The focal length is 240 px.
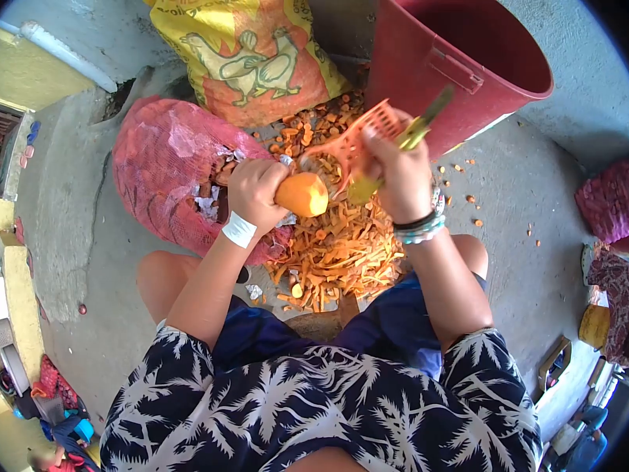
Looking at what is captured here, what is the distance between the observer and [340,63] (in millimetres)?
815

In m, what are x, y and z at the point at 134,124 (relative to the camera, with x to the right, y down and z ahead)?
(-0.567, -0.363, 0.552)

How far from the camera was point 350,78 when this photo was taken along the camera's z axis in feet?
2.654

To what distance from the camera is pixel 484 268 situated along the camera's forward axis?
0.318 m

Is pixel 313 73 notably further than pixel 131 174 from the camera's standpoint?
Yes

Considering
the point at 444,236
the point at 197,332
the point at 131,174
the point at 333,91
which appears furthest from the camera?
the point at 333,91

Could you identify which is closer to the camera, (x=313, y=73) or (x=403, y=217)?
(x=403, y=217)

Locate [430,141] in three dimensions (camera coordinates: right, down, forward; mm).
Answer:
(331, -265, 592)

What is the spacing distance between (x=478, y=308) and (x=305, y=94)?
0.701 metres

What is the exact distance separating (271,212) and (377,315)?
243 millimetres

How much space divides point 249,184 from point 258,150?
22.16 inches

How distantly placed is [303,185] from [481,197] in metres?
0.835

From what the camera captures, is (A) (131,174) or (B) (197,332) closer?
(B) (197,332)

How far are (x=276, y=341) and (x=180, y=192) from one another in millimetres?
573

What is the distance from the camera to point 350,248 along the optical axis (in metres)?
0.653

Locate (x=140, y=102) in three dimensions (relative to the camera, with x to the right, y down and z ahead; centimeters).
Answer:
(-63.0, -50.3, 61.7)

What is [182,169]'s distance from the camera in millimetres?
633

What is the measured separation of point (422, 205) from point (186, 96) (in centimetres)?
117.5

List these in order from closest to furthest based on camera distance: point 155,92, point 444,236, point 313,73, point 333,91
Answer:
point 444,236 < point 313,73 < point 333,91 < point 155,92

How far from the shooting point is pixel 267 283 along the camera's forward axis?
799 mm

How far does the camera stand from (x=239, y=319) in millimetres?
395

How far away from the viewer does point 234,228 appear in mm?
288

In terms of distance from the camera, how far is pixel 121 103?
3.130ft
